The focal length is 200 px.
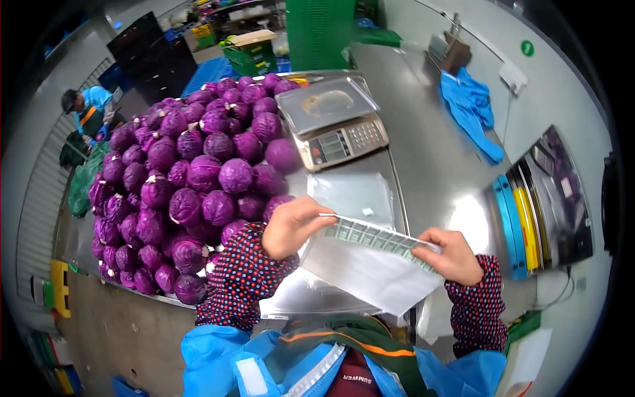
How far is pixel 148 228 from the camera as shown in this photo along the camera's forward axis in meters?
0.501

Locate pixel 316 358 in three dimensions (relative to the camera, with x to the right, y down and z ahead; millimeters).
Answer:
(14, 189, 197)

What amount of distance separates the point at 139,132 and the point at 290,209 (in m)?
0.852

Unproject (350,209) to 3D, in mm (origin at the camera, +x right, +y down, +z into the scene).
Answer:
(140, 16, 631)

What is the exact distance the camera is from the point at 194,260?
1.701ft

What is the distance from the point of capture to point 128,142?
1.949 feet

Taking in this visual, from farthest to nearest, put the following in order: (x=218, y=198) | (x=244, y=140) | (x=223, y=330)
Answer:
(x=244, y=140)
(x=218, y=198)
(x=223, y=330)

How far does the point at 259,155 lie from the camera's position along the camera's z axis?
75.4 centimetres

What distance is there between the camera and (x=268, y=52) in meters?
1.979

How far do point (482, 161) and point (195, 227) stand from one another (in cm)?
123.1

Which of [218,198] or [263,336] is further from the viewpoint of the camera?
[218,198]

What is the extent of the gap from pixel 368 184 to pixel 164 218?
28.36 inches

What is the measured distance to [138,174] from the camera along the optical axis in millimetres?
565

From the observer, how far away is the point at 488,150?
2.341ft

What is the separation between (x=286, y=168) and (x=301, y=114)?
0.213m

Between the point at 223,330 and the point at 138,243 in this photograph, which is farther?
the point at 138,243

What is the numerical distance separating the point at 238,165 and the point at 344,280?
1.330 feet

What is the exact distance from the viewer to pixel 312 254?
424 millimetres

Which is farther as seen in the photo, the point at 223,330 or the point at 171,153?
the point at 171,153

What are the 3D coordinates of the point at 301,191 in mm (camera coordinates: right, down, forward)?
(-16, -44, 689)

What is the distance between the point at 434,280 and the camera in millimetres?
312

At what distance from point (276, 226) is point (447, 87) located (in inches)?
49.25

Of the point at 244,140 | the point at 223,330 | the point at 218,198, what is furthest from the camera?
the point at 244,140
